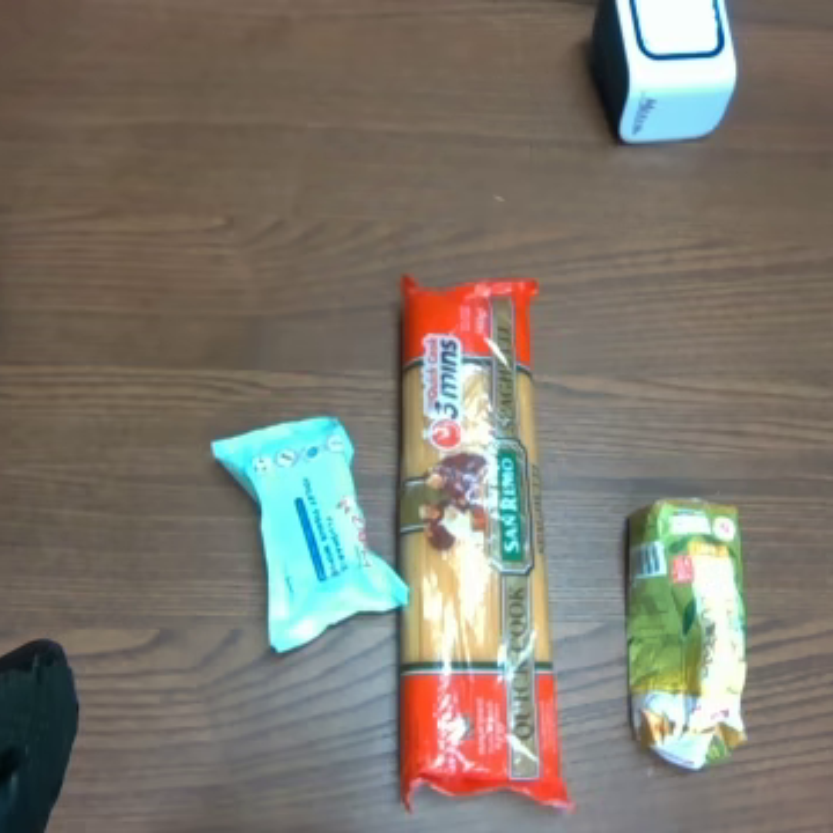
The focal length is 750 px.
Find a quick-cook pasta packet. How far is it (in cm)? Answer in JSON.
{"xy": [480, 709], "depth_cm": 38.6}
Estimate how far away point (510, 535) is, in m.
0.425
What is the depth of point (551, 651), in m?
0.414
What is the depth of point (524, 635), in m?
0.408
